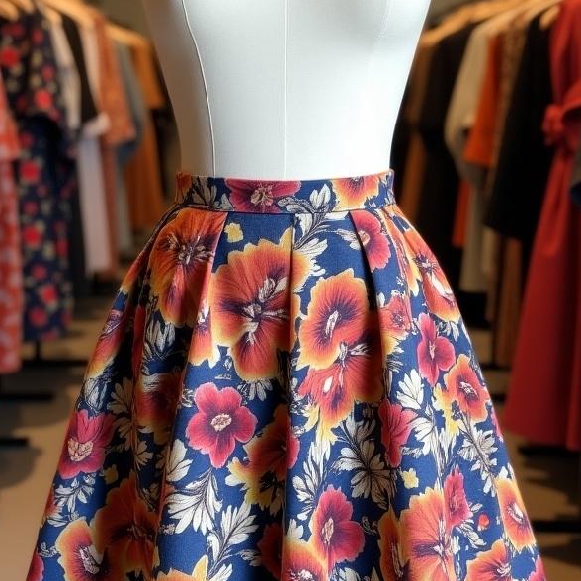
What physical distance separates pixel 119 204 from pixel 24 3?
4.45ft

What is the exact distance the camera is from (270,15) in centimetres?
101

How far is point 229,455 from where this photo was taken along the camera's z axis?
103 cm

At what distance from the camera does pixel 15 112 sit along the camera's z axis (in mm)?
2900

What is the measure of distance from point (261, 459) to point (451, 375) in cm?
22

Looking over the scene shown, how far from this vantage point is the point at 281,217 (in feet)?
3.40

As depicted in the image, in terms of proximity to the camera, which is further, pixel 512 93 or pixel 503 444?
pixel 512 93

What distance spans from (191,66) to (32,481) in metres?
2.13

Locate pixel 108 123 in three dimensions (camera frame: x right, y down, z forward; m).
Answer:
(-0.62, -0.57, 3.59)

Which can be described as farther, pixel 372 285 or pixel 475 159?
pixel 475 159

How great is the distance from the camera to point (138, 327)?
1098 millimetres

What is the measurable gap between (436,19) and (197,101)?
13.0 ft

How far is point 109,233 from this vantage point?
381 cm

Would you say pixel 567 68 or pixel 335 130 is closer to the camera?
pixel 335 130

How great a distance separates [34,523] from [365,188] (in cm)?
189

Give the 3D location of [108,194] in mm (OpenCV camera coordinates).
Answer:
(-645, -341, 3769)

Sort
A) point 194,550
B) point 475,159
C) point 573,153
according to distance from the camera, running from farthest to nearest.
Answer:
point 475,159 > point 573,153 > point 194,550

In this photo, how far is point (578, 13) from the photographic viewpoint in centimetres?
222

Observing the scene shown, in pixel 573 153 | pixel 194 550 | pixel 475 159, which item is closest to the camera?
pixel 194 550

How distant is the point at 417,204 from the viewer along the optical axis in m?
3.67

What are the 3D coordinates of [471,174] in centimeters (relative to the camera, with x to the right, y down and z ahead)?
(53, -34, 308)

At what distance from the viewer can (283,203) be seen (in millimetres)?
1036

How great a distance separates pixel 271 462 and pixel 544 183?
1.60 m
